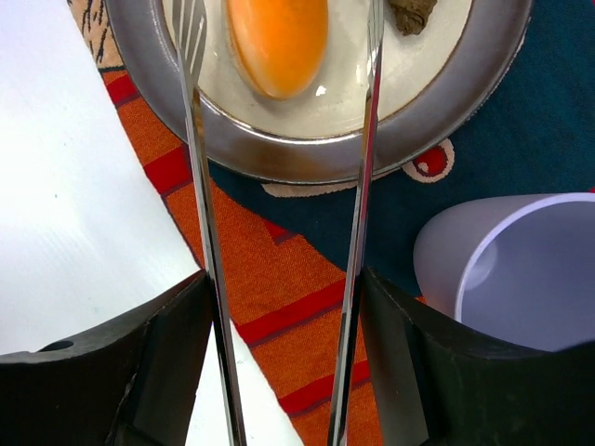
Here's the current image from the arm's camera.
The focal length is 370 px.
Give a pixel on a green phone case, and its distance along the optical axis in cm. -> I'd need a view that shows the green phone case, and this one doesn't.
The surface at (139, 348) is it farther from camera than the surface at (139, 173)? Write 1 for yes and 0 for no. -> 0
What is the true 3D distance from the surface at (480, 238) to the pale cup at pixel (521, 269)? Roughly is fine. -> Estimated: 10 centimeters.
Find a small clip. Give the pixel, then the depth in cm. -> I can't answer that: there isn't a small clip in the photo.
